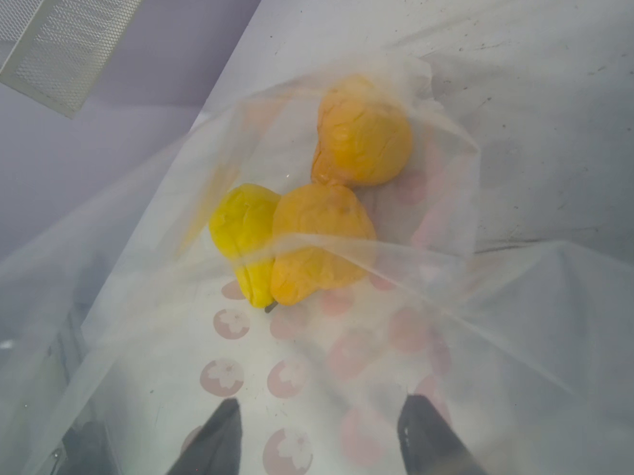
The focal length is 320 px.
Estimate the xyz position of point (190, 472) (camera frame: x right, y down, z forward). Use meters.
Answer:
(-0.026, 0.045, 0.067)

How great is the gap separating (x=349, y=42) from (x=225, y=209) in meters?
0.212

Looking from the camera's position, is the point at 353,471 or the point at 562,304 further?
the point at 353,471

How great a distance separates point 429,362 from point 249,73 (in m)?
0.403

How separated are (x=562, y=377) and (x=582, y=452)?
1.07 inches

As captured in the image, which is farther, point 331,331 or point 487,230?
point 331,331

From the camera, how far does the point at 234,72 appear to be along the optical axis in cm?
46.3

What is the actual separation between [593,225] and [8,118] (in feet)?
1.924

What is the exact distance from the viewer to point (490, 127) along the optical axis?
8.21 inches

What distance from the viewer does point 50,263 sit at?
0.478 meters

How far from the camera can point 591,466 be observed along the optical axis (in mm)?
131

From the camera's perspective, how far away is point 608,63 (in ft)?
0.591

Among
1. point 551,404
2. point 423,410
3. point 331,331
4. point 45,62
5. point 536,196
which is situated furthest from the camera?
point 45,62

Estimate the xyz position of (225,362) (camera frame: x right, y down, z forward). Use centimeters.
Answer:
(-7.8, 10.0, 27.8)

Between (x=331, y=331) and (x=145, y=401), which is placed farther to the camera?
(x=145, y=401)

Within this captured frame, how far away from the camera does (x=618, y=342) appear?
140mm

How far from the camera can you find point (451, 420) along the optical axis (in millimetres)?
164

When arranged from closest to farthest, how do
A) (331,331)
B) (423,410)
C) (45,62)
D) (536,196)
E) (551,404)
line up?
(423,410) → (551,404) → (536,196) → (331,331) → (45,62)

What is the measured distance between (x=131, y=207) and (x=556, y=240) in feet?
1.800

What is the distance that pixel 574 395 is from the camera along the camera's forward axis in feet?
0.461

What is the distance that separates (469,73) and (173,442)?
36.7cm

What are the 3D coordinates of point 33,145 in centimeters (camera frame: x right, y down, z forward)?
(-36.9, -11.2, 42.2)

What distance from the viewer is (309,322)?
0.237 meters
